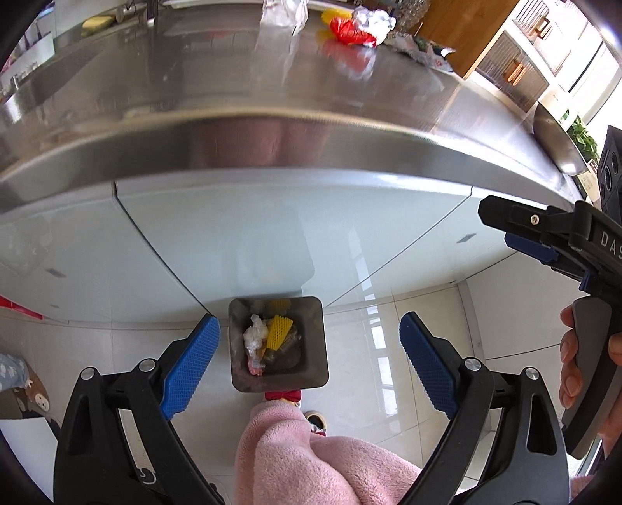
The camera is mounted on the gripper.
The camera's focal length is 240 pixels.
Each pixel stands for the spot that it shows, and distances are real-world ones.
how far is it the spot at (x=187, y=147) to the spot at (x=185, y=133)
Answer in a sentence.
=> A straight line from the spot at (x=187, y=147) to the spot at (x=185, y=133) would be 1.0 cm long.
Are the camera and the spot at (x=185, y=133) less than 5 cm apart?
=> Nope
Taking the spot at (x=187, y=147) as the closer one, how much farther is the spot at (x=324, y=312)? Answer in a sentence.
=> The difference in camera distance, the spot at (x=324, y=312) minus the spot at (x=187, y=147), is 76.8 cm.
